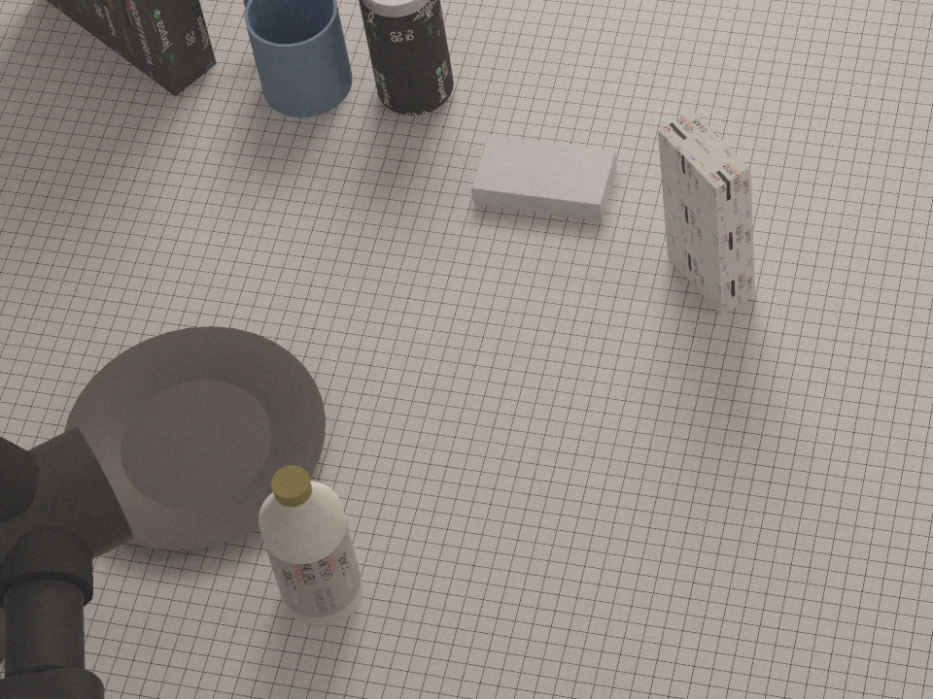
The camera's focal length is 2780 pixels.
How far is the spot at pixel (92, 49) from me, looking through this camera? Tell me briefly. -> The spot at pixel (92, 49) sits 2.65 meters from the camera.
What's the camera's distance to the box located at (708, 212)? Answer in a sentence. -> The estimated depth of the box located at (708, 212) from the camera is 2.29 meters.
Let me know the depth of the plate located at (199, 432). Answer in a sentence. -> The picture puts the plate located at (199, 432) at a depth of 2.37 meters.
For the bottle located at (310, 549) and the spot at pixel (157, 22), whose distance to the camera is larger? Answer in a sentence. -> Between the bottle located at (310, 549) and the spot at pixel (157, 22), the object deeper in the scene is the spot at pixel (157, 22).
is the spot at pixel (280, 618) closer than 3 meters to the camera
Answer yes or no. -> Yes.
